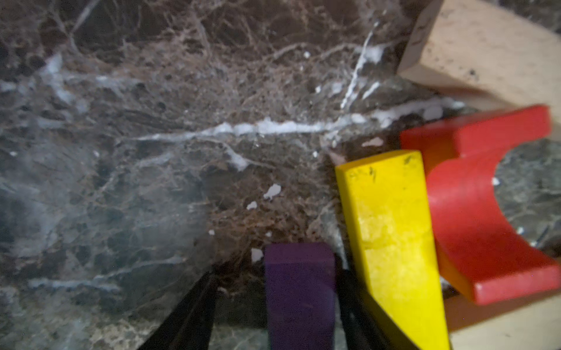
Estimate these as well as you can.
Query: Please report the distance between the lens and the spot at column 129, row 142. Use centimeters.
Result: About 8.9cm.
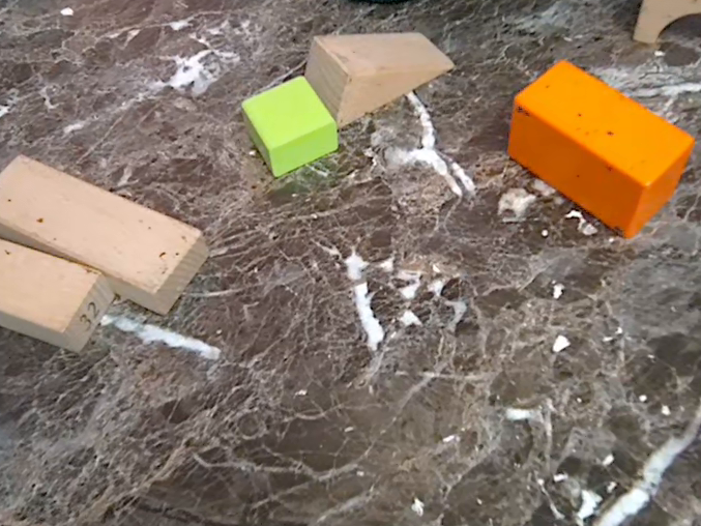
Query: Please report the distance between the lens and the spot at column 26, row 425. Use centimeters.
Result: About 23.4cm.
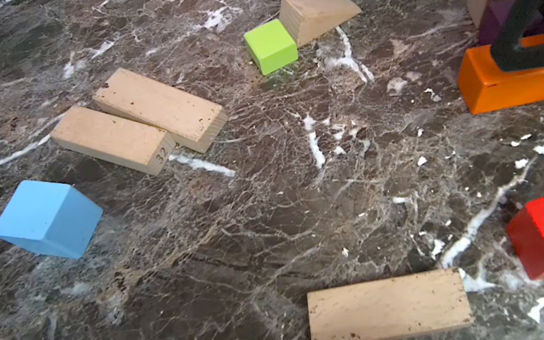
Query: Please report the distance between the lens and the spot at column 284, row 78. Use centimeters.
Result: About 26.6cm.
